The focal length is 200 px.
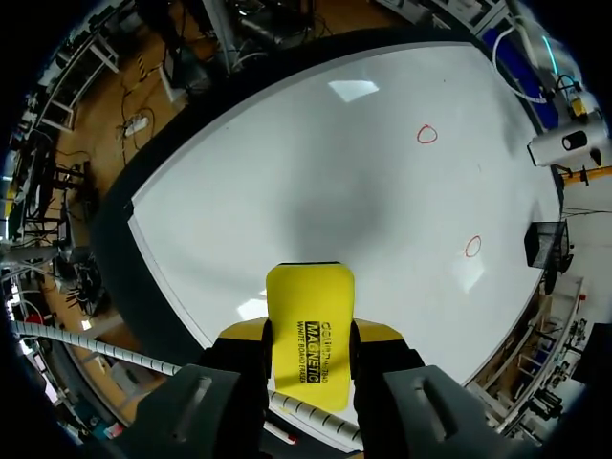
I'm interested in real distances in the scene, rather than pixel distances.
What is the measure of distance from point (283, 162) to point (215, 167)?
7.6 centimetres

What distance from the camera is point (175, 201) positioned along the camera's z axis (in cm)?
19.3

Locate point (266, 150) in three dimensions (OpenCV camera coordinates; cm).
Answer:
(-4.7, -8.8, 19.7)

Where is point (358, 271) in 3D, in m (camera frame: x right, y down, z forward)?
(0.049, 0.038, 0.203)

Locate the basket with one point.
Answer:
(540, 244)

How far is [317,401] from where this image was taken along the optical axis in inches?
3.58

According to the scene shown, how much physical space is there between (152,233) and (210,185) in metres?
0.100

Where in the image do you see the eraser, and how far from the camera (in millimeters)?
(308, 306), 97 millimeters

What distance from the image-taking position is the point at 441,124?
0.679ft

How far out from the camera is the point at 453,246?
20.9 cm

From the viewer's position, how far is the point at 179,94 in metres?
0.622

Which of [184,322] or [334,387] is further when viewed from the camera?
[184,322]

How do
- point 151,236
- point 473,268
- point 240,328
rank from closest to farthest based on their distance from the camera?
point 240,328 < point 151,236 < point 473,268

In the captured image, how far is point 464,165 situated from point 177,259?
38.7 centimetres

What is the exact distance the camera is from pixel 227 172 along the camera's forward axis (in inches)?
7.71

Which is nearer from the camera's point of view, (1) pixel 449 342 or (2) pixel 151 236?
(2) pixel 151 236

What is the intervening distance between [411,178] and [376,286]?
0.129 meters

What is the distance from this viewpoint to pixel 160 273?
19.2 cm

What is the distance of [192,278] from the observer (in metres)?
0.195
